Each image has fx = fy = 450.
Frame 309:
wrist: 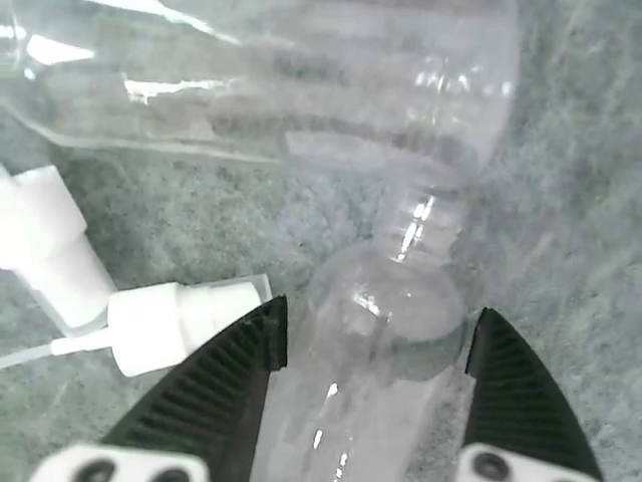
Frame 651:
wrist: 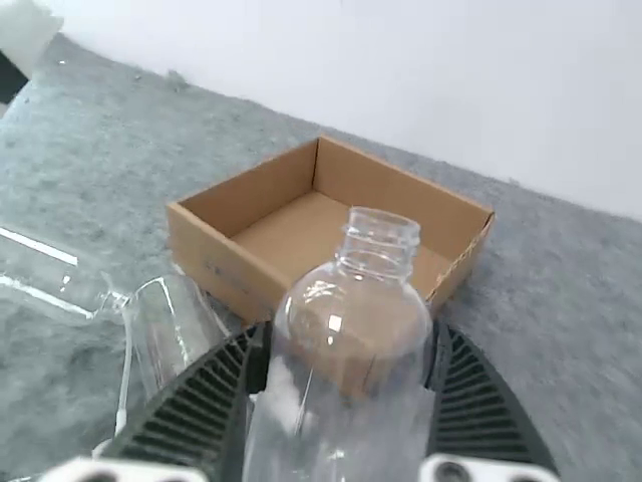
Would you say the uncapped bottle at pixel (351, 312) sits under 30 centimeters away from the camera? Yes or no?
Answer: Yes
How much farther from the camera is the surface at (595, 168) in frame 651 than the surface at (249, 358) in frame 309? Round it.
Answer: 32 centimeters
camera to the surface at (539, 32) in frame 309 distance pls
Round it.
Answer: About 12 centimeters
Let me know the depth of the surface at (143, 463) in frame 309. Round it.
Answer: About 7 centimeters
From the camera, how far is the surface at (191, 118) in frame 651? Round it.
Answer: About 50 centimeters
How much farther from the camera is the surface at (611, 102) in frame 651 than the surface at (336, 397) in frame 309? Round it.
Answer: 25 centimeters
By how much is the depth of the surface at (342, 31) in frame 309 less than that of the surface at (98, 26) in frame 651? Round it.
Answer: 48 centimeters
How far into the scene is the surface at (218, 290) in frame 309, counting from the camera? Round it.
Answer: About 13 centimeters
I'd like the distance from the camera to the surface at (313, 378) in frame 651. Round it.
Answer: About 12 centimeters
